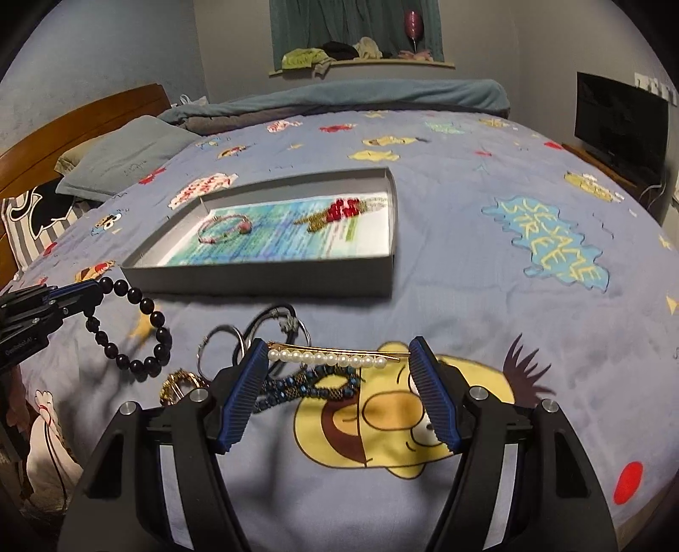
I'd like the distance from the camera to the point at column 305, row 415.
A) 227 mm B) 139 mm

B)

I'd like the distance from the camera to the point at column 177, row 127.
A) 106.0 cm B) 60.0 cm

A)

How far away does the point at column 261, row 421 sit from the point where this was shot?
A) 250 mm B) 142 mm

B)

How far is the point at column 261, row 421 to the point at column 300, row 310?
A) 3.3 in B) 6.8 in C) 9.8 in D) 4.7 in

A)

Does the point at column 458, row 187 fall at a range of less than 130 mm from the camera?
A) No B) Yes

A)

